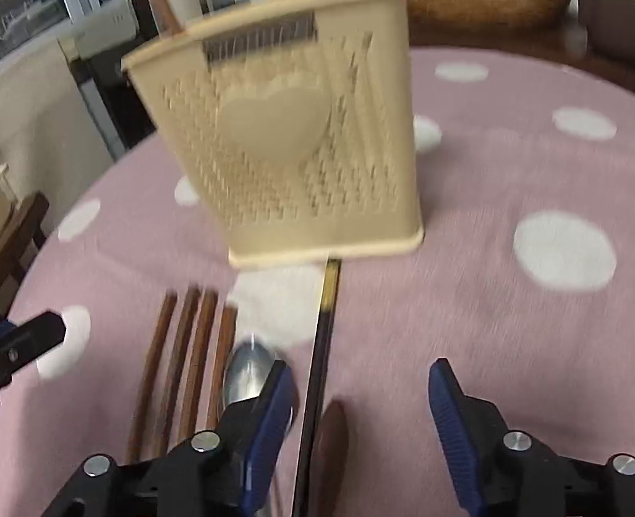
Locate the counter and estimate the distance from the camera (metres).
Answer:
(577,368), 0.149 metres

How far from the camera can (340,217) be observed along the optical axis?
0.723 ft

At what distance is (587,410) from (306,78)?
201 mm

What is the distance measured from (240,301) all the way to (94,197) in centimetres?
31.9

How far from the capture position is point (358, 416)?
16.6cm

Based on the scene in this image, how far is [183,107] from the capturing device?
172mm

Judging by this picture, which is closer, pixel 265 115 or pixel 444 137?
pixel 265 115

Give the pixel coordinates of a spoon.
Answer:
(246,368)

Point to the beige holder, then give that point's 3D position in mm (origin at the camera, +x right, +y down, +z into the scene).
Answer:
(292, 133), at (-13, -61, 180)

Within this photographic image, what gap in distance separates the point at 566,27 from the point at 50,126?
1225 mm

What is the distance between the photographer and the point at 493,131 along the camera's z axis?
1.013 feet

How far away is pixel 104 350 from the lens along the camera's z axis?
0.24 meters

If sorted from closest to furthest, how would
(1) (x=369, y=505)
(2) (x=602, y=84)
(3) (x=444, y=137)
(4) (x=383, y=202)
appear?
(1) (x=369, y=505) → (4) (x=383, y=202) → (3) (x=444, y=137) → (2) (x=602, y=84)

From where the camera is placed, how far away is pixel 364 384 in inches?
7.00

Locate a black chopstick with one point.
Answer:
[320,368]

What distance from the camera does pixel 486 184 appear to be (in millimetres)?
258

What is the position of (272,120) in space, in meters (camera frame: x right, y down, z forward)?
(-0.022, -0.066, 0.175)

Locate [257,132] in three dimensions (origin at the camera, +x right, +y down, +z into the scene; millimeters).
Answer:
(-31, -62, 181)

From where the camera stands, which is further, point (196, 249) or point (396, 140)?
point (196, 249)

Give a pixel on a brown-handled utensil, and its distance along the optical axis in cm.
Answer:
[329, 473], 14.8 cm

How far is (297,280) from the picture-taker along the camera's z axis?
23.7 cm

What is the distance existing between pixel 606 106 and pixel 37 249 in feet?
2.72
